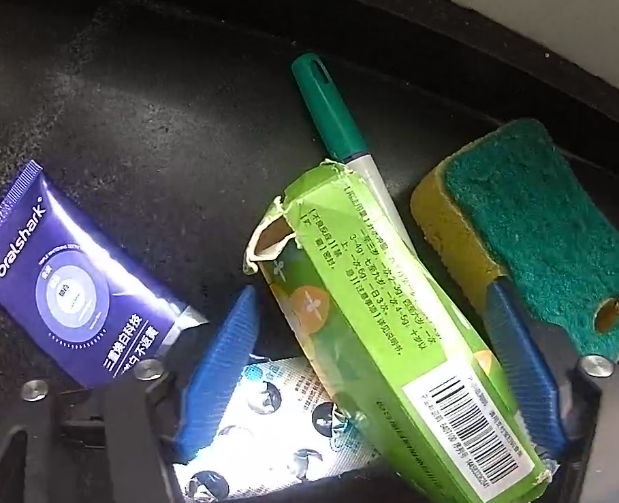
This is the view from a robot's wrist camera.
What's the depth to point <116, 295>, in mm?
133
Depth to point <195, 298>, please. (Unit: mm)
147
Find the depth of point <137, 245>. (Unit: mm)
145
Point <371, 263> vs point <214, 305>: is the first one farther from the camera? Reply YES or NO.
NO
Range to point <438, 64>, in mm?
147
